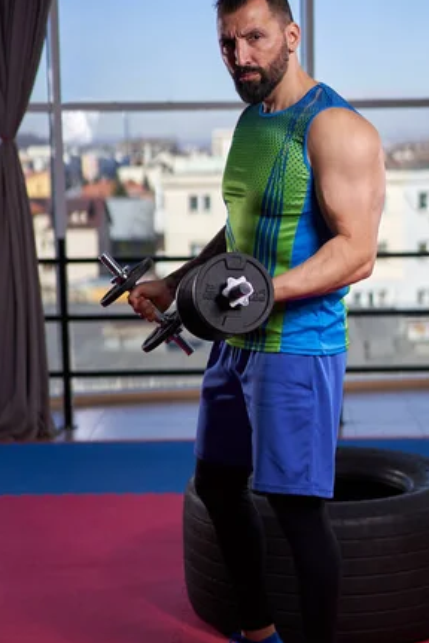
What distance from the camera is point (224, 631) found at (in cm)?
268

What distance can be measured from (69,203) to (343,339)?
3.91m

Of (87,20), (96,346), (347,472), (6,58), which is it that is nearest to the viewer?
(347,472)

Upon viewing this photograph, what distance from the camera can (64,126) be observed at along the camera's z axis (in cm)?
565

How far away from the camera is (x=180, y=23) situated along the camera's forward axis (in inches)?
495

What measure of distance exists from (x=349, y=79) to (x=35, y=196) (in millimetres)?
10138

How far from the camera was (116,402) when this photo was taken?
6198 millimetres

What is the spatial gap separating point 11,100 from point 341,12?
10.0 metres

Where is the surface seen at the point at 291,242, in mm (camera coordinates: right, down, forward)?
(146, -150, 2159)

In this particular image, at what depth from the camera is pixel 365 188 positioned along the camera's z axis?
6.76ft

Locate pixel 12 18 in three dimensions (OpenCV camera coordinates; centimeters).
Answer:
(-91, -136, 514)

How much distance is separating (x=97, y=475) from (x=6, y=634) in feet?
5.37

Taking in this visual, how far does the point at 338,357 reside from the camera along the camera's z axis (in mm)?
2215

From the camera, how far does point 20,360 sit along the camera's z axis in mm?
5155

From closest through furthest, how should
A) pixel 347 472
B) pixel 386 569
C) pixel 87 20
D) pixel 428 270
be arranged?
1. pixel 386 569
2. pixel 347 472
3. pixel 87 20
4. pixel 428 270

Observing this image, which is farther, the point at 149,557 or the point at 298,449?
the point at 149,557

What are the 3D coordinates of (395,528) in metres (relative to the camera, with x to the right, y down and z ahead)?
(0.41, 0.47, 2.55)

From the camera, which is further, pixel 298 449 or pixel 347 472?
pixel 347 472

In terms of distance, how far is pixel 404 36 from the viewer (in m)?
16.0

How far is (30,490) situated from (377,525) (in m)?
1.95

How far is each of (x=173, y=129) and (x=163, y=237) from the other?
140 inches

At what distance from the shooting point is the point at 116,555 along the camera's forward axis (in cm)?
331
